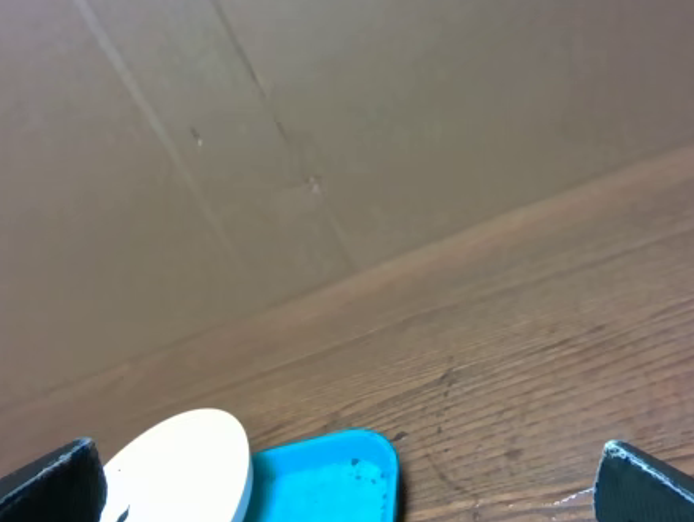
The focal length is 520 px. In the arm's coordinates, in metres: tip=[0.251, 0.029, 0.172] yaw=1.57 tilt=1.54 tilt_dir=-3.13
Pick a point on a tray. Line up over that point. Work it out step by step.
Tray: at (320, 481)
Spot straight below the gripper: below the picture
Error right in the picture ≈ -0.114 m
Error up in the picture ≈ 0.193 m
Picture right, in the arm's axes = (cos(yaw), sin(yaw)) = (cos(1.57), sin(1.57)) = (0.001, 1.000)
Picture up, in the arm's axes = (-sin(yaw), cos(yaw)) = (-1.000, 0.001)
Move = error right × picture right + error up × picture up = -0.114 × (0.001, 1.000) + 0.193 × (-1.000, 0.001) = (-0.193, -0.114) m
Goal = tip + move = (0.251, 0.029) + (-0.193, -0.114) = (0.058, -0.085) m
Distance to move = √((-0.193)² + (-0.114)²) = 0.224 m
Lined up already (within 0.02 m)? 0.224 ≥ 0.02, so no
